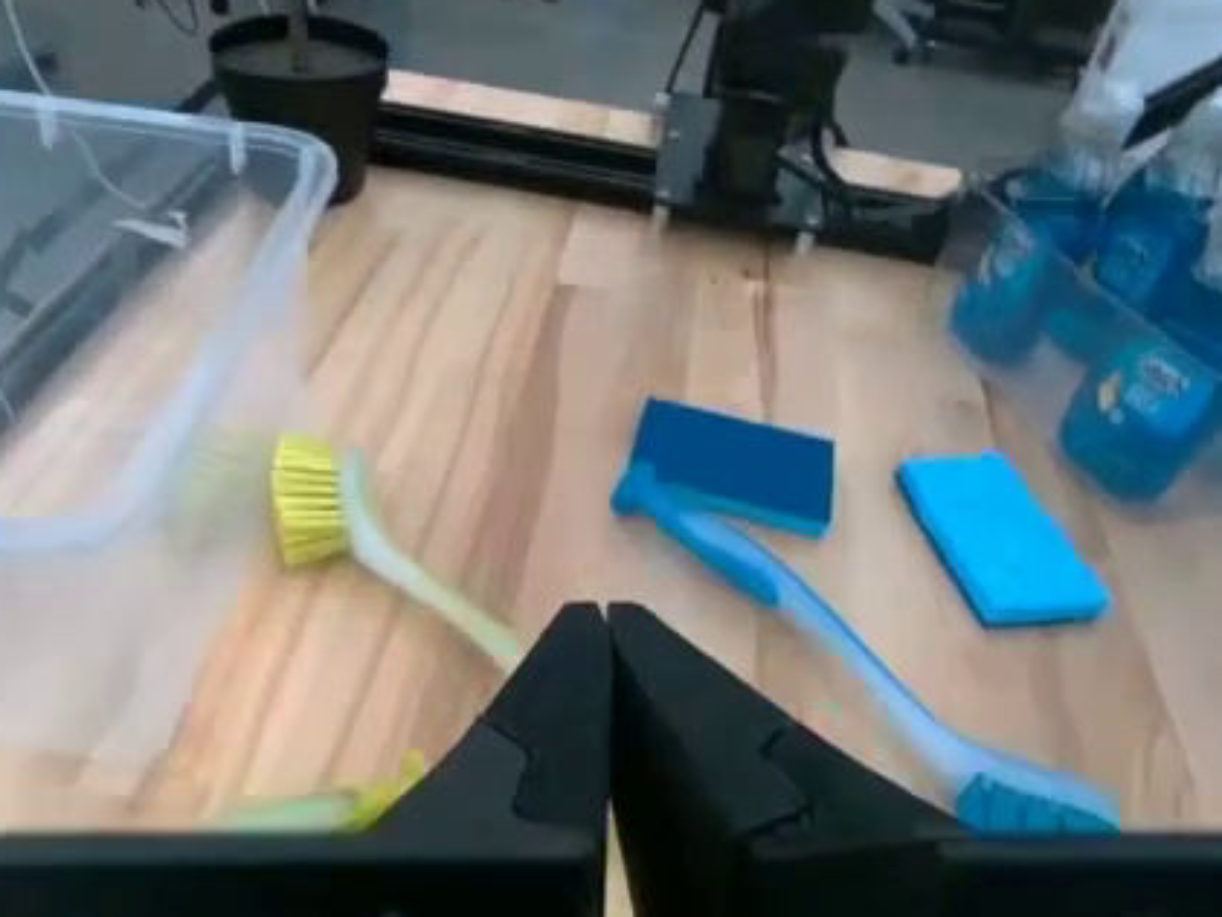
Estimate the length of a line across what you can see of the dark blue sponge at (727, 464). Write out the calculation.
Physical size: about 10.4 cm
Edges: (634, 441), (831, 491)
Size in the image = sqrt((831 - 634)^2 + (491 - 441)^2) = 203 px
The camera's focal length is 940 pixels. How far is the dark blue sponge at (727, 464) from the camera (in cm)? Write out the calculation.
Depth = focal length * physical size / size in the image = 940 * 10.4 / 203 = 48.2 cm
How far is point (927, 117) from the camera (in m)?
3.222
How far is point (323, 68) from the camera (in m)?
0.636
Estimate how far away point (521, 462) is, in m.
0.495
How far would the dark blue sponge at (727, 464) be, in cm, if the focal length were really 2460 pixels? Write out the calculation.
Depth = focal length * physical size / size in the image = 2460 * 10.4 / 203 = 126.0 cm
